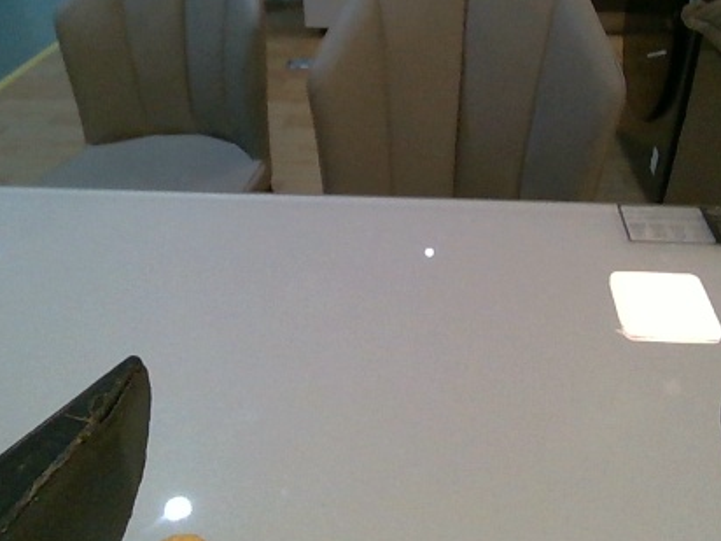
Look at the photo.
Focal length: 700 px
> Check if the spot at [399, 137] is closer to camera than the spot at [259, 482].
No
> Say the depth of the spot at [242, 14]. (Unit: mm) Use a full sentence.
The spot at [242, 14] is at a depth of 1260 mm.
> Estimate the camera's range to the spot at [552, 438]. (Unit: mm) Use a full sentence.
The camera sees the spot at [552, 438] at a depth of 533 mm.
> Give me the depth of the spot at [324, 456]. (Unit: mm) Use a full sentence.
The z-distance from the camera to the spot at [324, 456] is 526 mm.
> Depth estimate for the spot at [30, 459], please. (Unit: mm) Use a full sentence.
The distance from the camera to the spot at [30, 459] is 79 mm.
